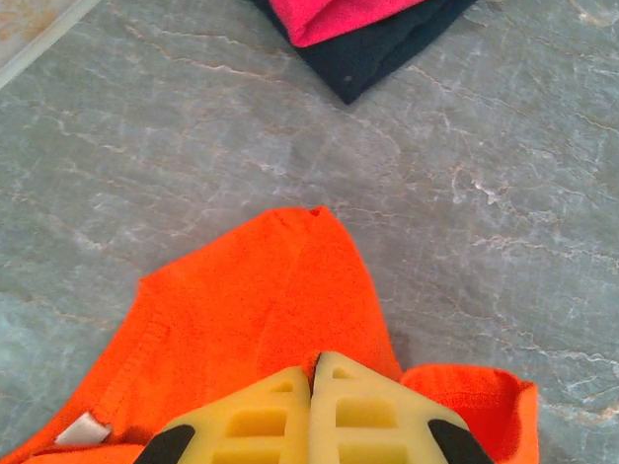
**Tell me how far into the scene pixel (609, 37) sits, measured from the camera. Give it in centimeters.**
29.7 centimeters

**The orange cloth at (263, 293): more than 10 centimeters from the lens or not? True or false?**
true

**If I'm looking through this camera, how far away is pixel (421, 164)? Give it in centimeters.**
27.1 centimeters

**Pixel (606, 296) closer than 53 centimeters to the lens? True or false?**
true

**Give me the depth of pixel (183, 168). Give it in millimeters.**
257 millimeters

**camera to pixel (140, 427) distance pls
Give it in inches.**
9.0 inches

